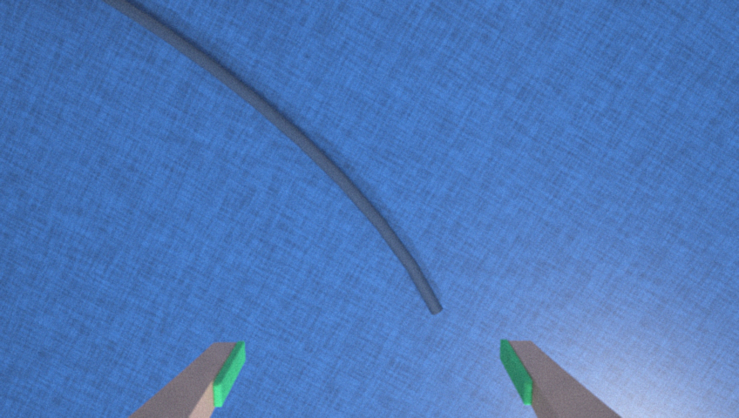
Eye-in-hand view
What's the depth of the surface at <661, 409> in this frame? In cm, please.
Approx. 28.5 cm
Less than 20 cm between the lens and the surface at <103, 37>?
No
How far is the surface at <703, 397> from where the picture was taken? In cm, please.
Approx. 28.4 cm
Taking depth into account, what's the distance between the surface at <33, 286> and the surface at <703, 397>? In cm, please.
Approx. 35.3 cm
